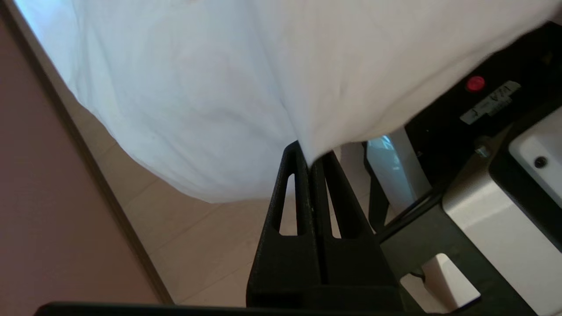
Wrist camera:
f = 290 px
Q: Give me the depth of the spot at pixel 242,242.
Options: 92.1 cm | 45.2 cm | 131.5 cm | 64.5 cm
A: 92.1 cm
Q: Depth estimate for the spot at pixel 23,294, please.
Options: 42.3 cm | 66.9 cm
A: 66.9 cm
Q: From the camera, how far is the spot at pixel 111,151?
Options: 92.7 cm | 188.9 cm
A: 92.7 cm
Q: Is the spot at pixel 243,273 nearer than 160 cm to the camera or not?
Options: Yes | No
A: Yes
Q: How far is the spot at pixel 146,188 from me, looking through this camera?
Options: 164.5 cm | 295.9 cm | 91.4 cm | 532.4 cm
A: 91.4 cm
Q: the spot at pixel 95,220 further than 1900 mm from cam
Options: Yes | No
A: No
